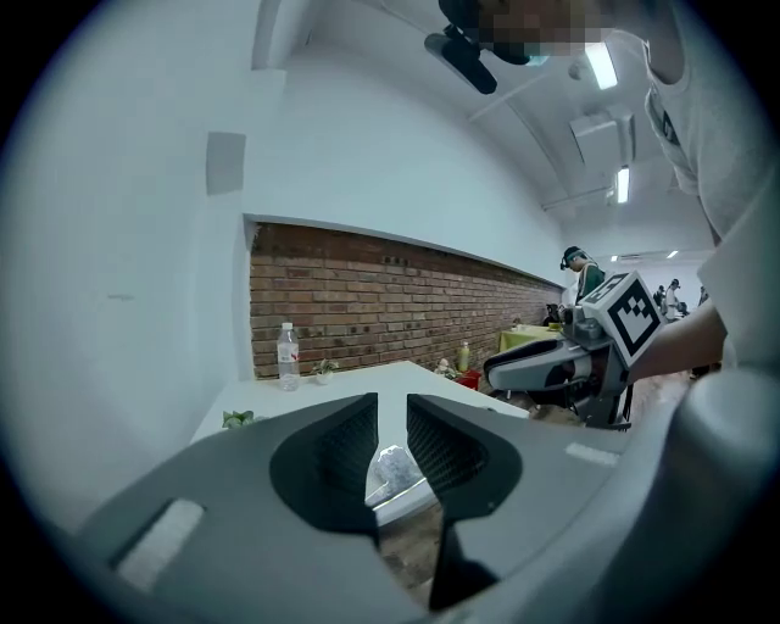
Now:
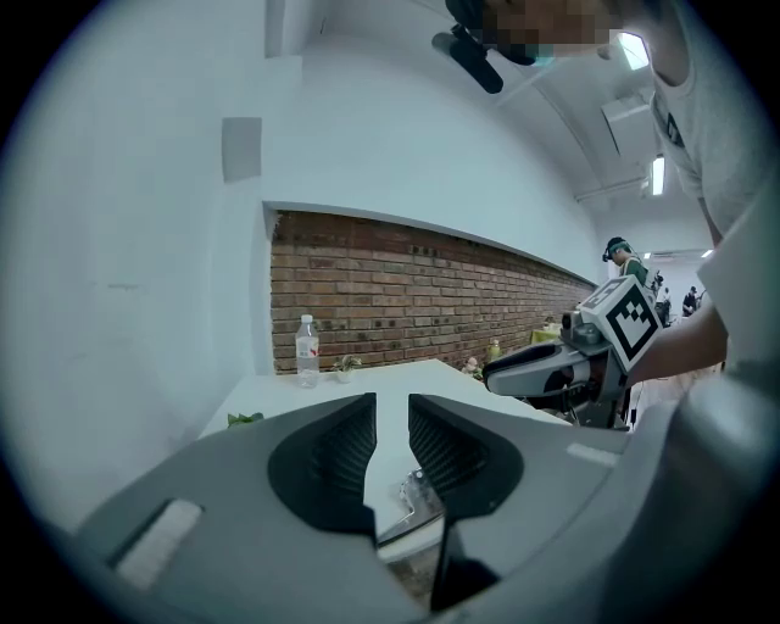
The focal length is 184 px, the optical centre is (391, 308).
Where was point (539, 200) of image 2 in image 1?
[506, 211]
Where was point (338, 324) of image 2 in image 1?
[315, 331]
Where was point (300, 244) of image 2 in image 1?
[278, 255]
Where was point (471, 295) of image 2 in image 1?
[440, 301]
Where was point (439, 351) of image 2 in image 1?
[412, 354]
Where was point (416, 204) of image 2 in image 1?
[388, 217]
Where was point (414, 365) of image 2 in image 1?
[390, 367]
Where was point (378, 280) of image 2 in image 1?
[353, 289]
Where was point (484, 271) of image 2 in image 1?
[452, 278]
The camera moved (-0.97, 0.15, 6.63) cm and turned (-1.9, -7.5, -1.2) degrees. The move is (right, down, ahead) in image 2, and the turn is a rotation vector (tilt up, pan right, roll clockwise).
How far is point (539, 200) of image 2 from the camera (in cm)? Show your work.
Match in image 1: (506, 211)
Lens distortion: too large to triangulate
Depth ≈ 136.2 cm
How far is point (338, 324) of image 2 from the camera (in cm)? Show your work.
Match in image 1: (315, 331)
Lens distortion: small
With the camera's turn undone = (315, 331) rotated by (1.9, 7.5, 1.2) degrees = (342, 323)
Disparity in x = 342 - 338 = 4 px, too small to triangulate
Depth ≈ 84.4 cm
